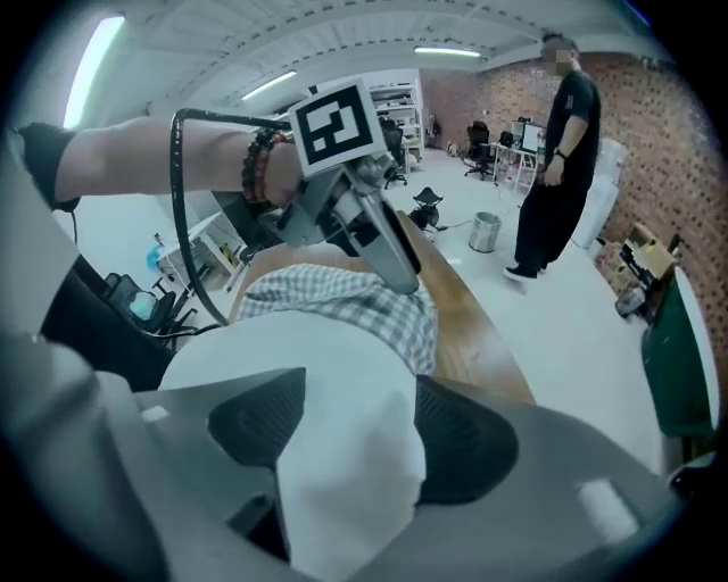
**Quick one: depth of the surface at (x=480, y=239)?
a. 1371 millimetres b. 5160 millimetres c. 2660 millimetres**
a

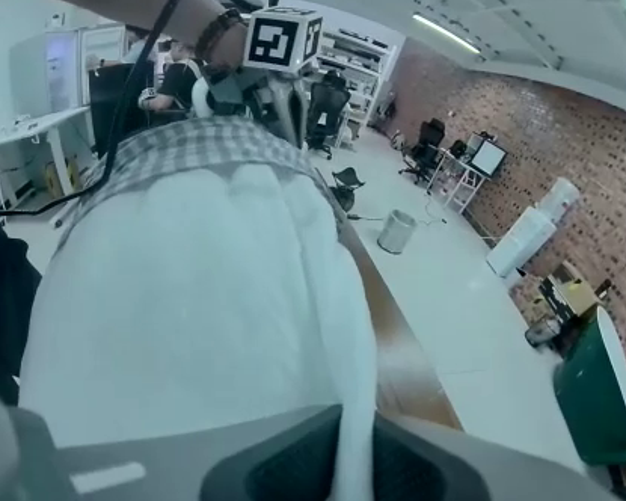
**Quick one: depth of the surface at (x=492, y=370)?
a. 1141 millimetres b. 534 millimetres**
a

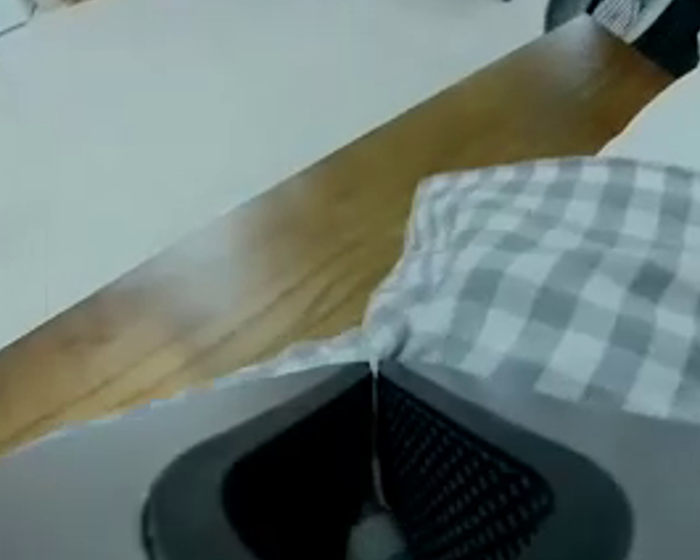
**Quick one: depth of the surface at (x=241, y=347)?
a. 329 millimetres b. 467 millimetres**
a

